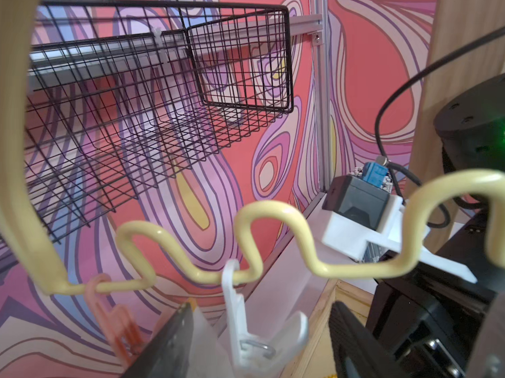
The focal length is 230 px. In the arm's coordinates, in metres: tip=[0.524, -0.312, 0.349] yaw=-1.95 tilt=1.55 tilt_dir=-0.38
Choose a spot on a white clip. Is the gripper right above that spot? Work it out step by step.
White clip: at (252, 339)
Spot straight below the gripper: (262, 315)
Error right in the image ≈ -0.005 m
Error up in the image ≈ -0.004 m
Image right, in the arm's axes = (cos(yaw), sin(yaw)) = (cos(-1.95), sin(-1.95)) = (-0.370, -0.929)
Image up, in the arm's axes = (-sin(yaw), cos(yaw)) = (0.929, -0.370)
Move = error right × image right + error up × image up = -0.005 × (-0.370, -0.929) + (-0.004) × (0.929, -0.370) = (-0.002, 0.006) m
Goal = tip + move = (0.524, -0.312) + (-0.002, 0.006) = (0.522, -0.306) m
Distance to move = √((-0.002)² + 0.006²) = 0.006 m
Lined up (within 0.02 m)? 0.006 < 0.02, so yes
